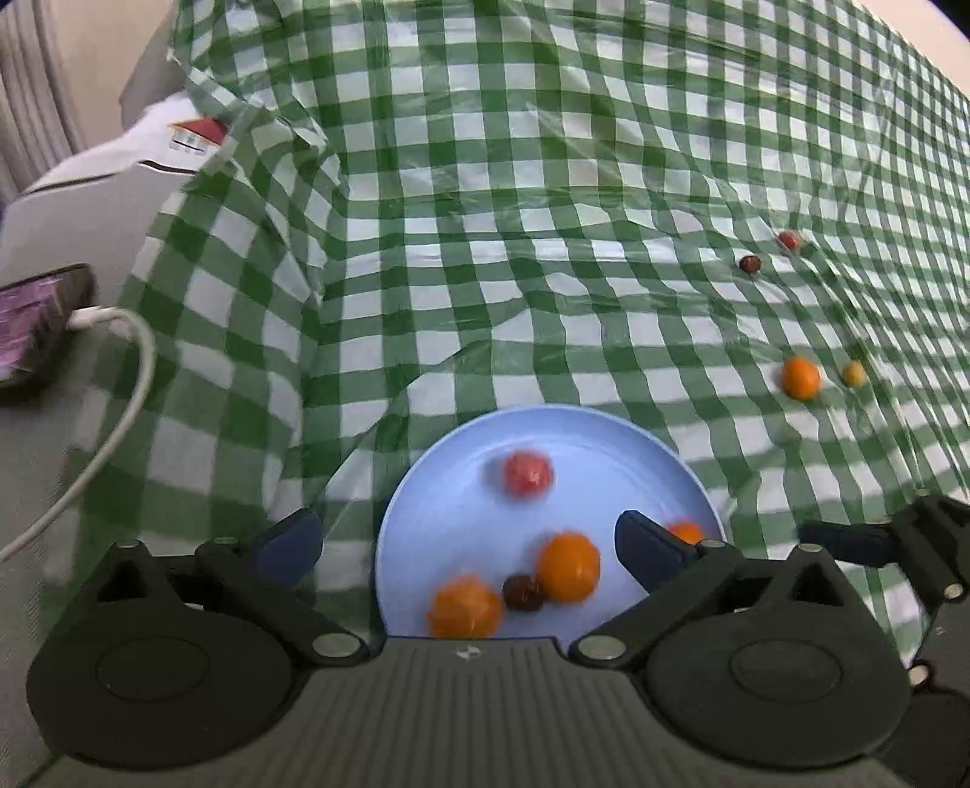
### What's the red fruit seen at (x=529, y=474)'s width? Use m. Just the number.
0.03

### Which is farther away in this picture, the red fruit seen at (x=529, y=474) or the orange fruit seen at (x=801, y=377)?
orange fruit

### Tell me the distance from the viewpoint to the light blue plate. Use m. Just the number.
0.28

